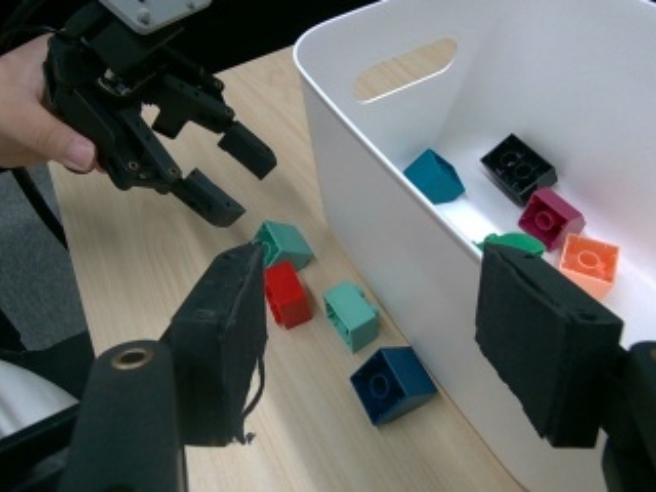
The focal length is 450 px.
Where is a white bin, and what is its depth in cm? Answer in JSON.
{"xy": [620, 83], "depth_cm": 26.4}
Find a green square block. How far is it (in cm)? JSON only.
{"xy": [353, 314], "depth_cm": 26.7}
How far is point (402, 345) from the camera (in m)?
0.283
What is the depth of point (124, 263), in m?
0.345
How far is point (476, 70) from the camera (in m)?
0.325
